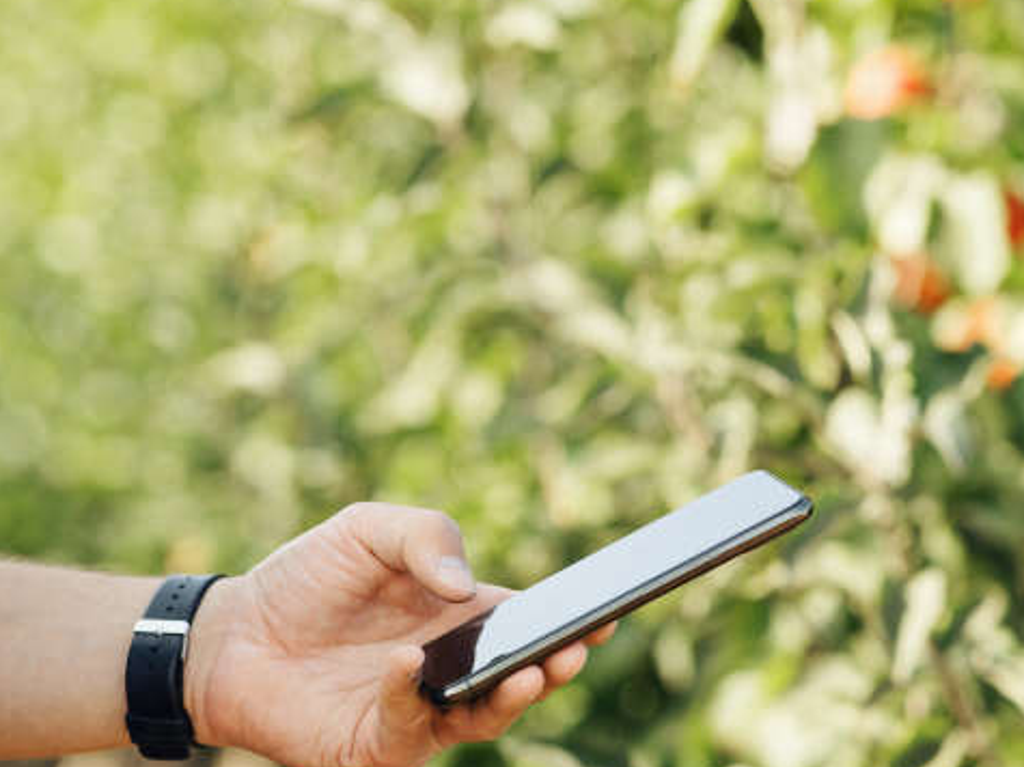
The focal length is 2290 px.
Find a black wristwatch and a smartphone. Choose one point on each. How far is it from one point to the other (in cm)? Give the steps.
Black wristwatch: at (162, 668), depth ≈ 82.6 cm
Smartphone: at (606, 587), depth ≈ 76.0 cm
Offset across the image ≈ 16.3 cm
Depth offset = 82.6 - 76.0 = 6.6 cm
Total distance = √(offset across the image² + depth offset²) = √(16.3² + 6.6²) = 17.6 cm
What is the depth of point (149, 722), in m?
0.827
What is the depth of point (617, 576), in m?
0.762
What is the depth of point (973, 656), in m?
0.888
